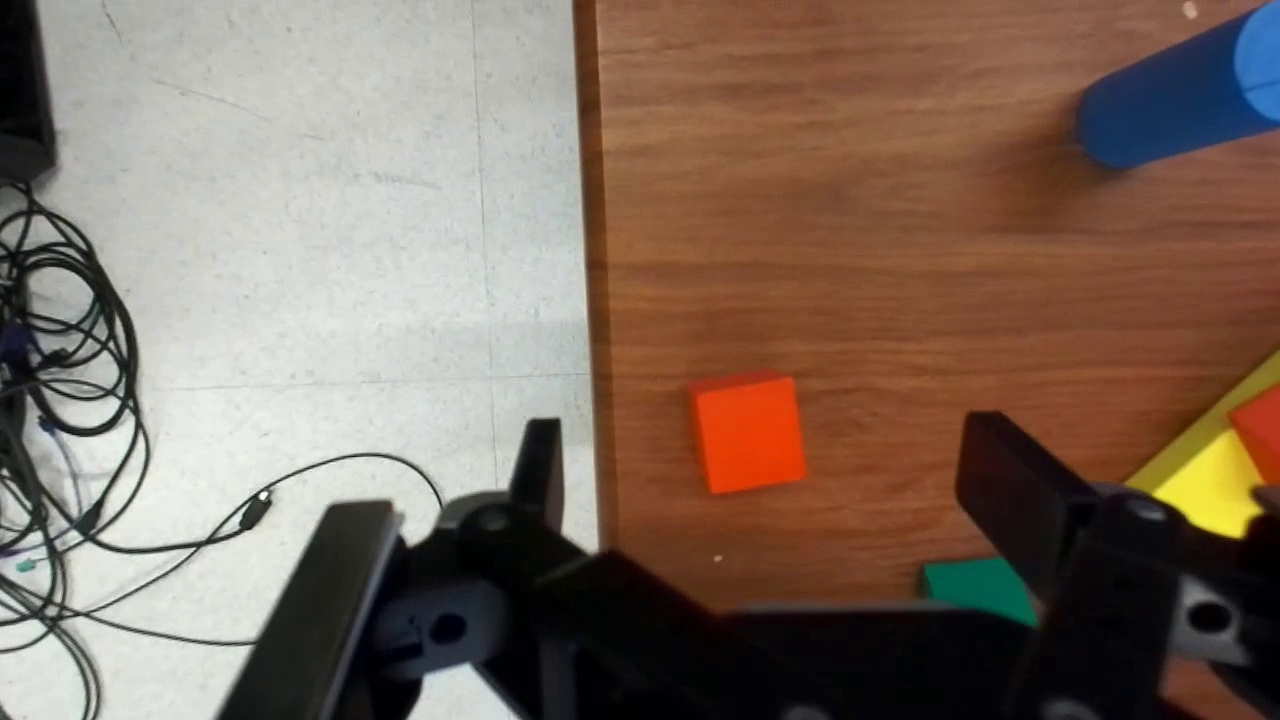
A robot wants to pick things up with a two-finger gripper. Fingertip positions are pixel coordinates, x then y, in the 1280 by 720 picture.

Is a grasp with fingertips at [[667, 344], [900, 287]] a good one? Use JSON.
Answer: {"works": false, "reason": "slips"}

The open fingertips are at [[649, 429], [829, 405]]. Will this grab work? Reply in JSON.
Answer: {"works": true}

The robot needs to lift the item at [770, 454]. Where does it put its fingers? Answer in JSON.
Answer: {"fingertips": [[662, 434], [819, 410]]}

